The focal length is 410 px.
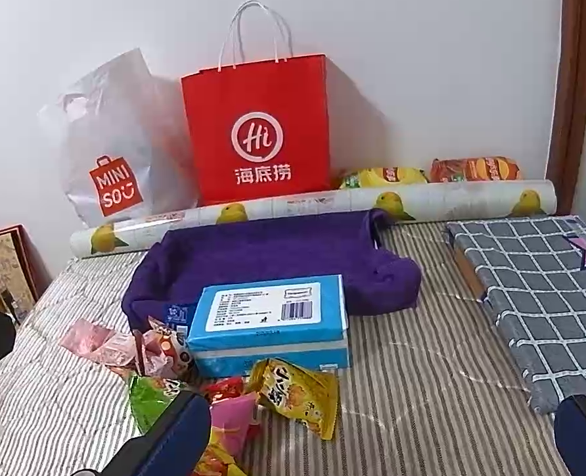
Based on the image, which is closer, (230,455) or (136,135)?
(230,455)

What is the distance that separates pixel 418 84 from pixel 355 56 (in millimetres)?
128

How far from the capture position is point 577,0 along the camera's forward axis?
0.52m

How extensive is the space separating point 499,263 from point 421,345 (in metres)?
0.15

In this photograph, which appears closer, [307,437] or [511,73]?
[307,437]

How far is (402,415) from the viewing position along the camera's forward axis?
32.3cm

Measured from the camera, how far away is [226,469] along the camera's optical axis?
10.50 inches

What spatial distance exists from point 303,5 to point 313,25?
0.04 m

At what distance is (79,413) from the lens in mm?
372

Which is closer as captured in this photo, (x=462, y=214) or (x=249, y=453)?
(x=249, y=453)

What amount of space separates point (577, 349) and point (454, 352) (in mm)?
130

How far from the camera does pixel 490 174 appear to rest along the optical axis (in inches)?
26.64

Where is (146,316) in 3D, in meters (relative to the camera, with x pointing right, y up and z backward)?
(-0.185, -0.091, -0.472)

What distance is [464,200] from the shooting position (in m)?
0.61

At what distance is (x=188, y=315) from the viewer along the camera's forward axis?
440mm

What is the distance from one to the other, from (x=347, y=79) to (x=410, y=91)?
4.66 inches

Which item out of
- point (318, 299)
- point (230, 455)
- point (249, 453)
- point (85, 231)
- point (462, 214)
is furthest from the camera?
point (85, 231)

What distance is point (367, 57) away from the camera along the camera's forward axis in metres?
0.67

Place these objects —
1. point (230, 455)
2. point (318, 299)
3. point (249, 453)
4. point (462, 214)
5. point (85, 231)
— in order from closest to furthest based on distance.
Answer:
1. point (230, 455)
2. point (249, 453)
3. point (318, 299)
4. point (462, 214)
5. point (85, 231)

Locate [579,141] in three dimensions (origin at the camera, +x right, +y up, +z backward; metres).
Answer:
(0.548, 0.210, -0.637)

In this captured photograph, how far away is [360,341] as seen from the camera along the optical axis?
42.0 centimetres

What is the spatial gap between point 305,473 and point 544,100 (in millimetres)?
775

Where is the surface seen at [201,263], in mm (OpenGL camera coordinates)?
(-141, -36, -609)
